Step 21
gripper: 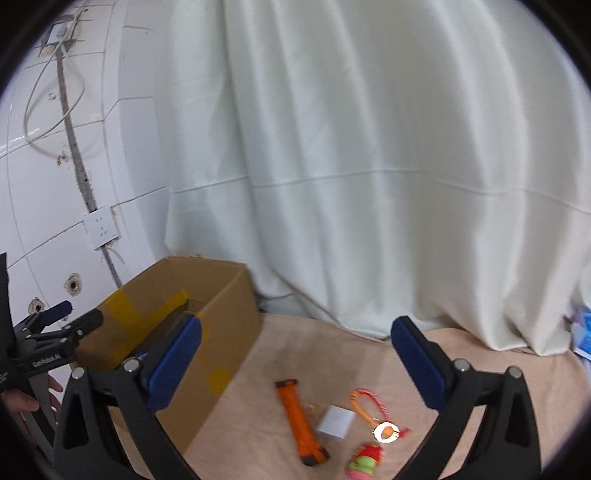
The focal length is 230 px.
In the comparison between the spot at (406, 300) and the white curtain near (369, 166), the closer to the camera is the white curtain near (369, 166).
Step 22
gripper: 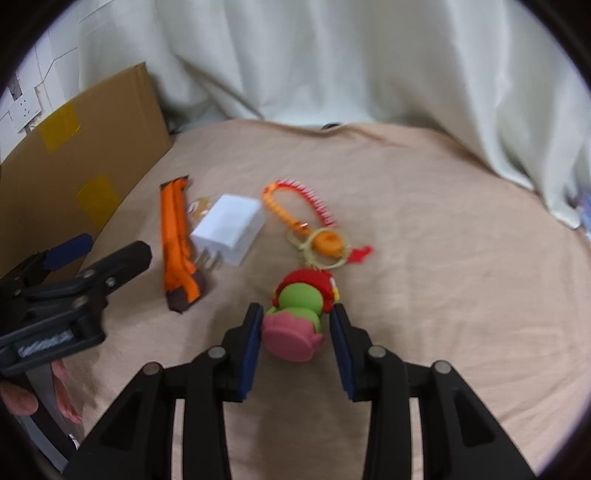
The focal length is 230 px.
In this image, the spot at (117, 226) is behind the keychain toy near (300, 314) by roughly 10.1 centimetres.
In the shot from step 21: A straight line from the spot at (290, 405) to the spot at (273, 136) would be 37.2 centimetres long.
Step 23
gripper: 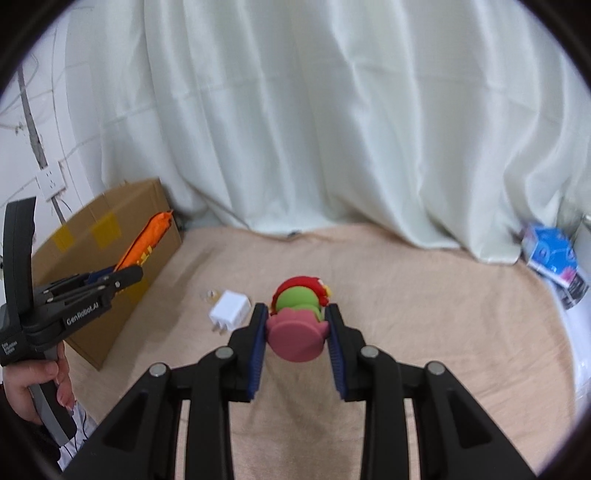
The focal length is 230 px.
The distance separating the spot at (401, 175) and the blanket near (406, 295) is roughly 16.3 centimetres.
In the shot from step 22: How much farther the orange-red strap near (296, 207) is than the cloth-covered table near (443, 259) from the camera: 4.4 centimetres.
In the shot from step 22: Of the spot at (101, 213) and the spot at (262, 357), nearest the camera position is the spot at (262, 357).
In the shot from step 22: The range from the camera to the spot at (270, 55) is 20.2 centimetres.
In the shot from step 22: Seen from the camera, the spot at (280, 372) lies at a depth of 11.1 centimetres.
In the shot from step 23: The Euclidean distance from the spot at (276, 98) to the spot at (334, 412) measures 41.2 centimetres.
